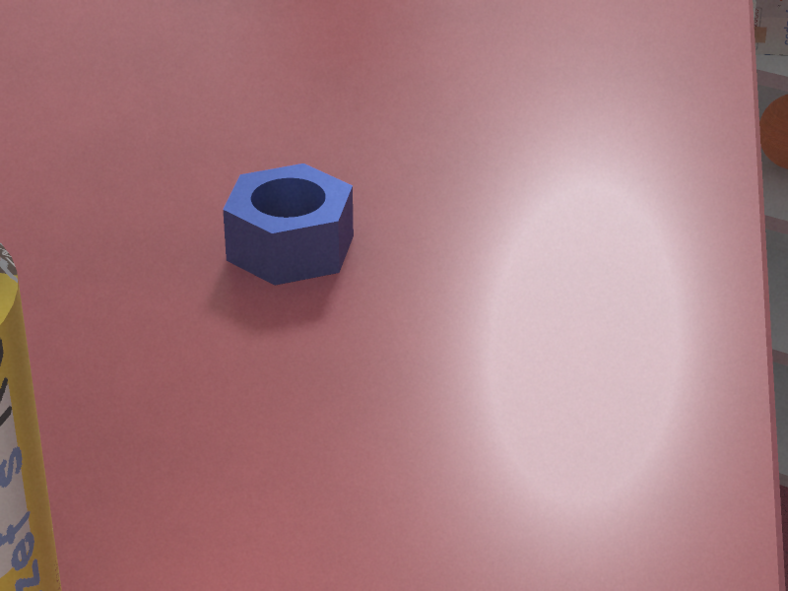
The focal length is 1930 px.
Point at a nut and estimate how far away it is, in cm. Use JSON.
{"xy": [289, 224], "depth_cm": 62.2}
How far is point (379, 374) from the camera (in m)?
0.59
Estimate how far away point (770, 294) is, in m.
1.93
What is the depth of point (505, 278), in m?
0.63
